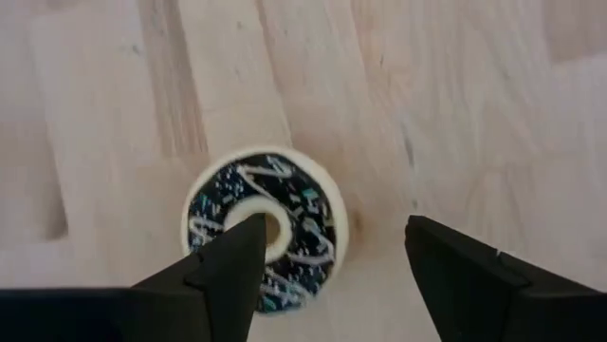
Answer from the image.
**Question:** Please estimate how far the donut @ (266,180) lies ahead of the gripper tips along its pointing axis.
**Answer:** approx. 3.8 centimeters

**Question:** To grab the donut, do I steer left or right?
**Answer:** left

